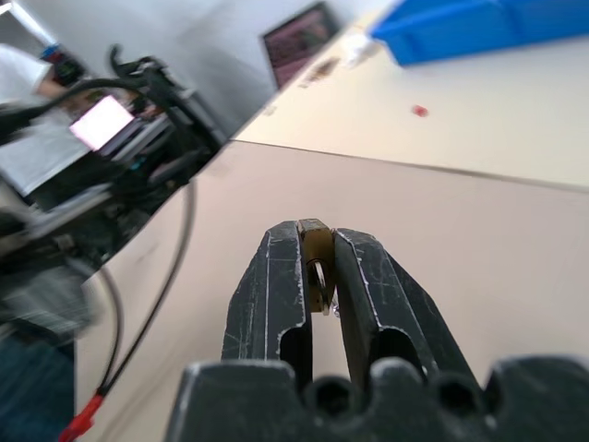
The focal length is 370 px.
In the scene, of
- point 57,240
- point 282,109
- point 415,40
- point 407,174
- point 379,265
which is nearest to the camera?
point 379,265

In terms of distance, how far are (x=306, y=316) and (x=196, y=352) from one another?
0.288m

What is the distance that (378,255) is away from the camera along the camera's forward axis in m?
0.078

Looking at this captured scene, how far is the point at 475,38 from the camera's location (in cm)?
36.8

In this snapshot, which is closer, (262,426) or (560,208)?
(262,426)

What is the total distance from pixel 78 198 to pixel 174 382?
0.629 ft

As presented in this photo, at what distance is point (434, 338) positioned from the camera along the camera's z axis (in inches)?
2.50

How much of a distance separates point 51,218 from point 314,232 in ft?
0.488

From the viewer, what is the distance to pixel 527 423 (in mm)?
50

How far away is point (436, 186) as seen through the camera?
288 millimetres

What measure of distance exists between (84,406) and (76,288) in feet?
0.849

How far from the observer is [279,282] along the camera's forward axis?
6.9 centimetres

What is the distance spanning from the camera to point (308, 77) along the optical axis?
70.4 centimetres

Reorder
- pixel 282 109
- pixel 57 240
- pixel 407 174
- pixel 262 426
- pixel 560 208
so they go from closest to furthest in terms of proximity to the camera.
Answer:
pixel 262 426 < pixel 57 240 < pixel 560 208 < pixel 407 174 < pixel 282 109

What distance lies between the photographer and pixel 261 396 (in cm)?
5.2

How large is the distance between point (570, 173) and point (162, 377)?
1.126ft

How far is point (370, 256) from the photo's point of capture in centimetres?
7.7

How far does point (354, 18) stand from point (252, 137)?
0.383m

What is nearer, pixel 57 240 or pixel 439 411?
pixel 439 411

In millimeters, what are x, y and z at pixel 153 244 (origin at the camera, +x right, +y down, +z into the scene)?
(-214, 35, 557)

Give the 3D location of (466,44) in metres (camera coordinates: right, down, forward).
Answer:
(0.180, -0.184, 0.381)

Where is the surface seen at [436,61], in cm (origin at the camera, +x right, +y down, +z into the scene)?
(16.7, -18.8, 43.1)

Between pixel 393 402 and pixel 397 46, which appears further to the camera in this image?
pixel 397 46
